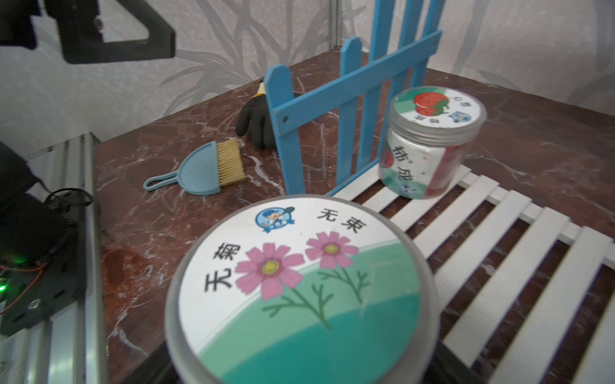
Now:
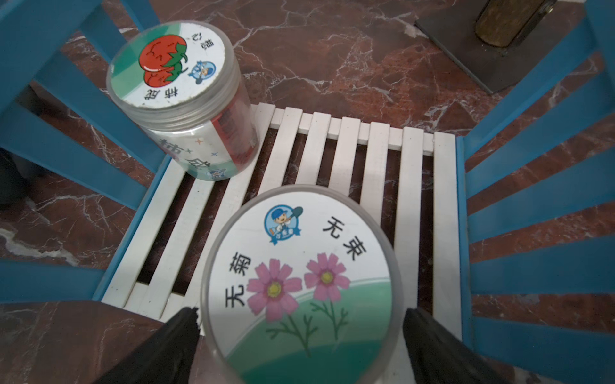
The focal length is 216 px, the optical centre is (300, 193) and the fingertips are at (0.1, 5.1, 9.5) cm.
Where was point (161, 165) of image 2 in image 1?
[365, 167]
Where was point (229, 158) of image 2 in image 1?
[427, 183]
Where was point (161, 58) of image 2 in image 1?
[429, 102]
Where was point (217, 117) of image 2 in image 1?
[451, 148]
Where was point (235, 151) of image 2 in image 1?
[434, 181]
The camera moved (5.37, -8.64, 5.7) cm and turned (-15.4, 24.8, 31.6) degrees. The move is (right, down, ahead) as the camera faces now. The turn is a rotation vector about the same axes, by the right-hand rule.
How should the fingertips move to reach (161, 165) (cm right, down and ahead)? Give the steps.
Match in image 1: (365, 167)
Lens distortion: small
Without the rotation = (365, 167) rotated by (15.4, -24.8, -31.6) degrees = (233, 101)
Disparity in x = 233 - 161 = 72 px
Pixels from centre = 233 - 300 = -67 px
Depth = (focal length · move right - pixels from centre · move ahead) / disparity = (216 · 5.37 - (-67) · 5.7) / 72 = (1159.92 - (-381.9)) / 72 = 1541.82 / 72 = 21.4 cm
Right of the camera ≈ -13.8 cm
Down from the camera ≈ -2.6 cm
From the fingertips = (right, down, depth) - fingertips = (-13.8, -2.6, 21.4) - (0.1, 5.1, 9.5) = (-13.9, -7.7, 11.9) cm
Between the fingers? no
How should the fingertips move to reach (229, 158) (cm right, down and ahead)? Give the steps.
Match in image 1: (427, 183)
Lens distortion: small
Without the rotation = (427, 183) rotated by (15.4, -24.8, -31.6) degrees = (293, 91)
Disparity in y = 91 - 158 = -67 px
Pixels from centre = 91 - 193 = -102 px
Depth = (focal length · move down - pixels from centre · move ahead) / disparity = (216 · (-8.64) - (-102) · 5.7) / (-67) = (-1866.24 - (-581.4)) / (-67) = -1284.84 / (-67) = 19.2 cm
Right of the camera ≈ -6.3 cm
Down from the camera ≈ -2.9 cm
From the fingertips = (right, down, depth) - fingertips = (-6.3, -2.9, 19.2) - (0.1, 5.1, 9.5) = (-6.4, -8.0, 9.7) cm
Between the fingers? no
